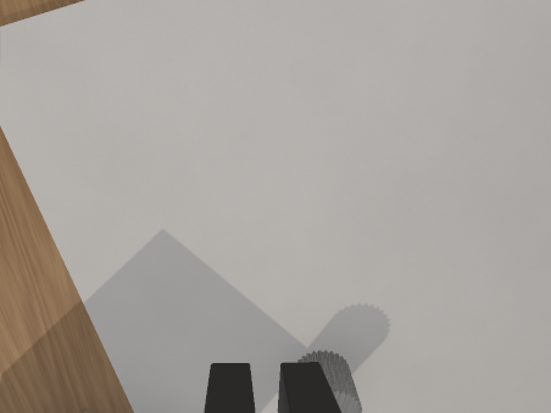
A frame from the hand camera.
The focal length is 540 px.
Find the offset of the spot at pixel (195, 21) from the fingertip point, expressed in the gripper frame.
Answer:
left 1.2 cm, up 4.7 cm, forward 10.8 cm
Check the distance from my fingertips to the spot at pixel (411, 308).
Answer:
14.4 cm
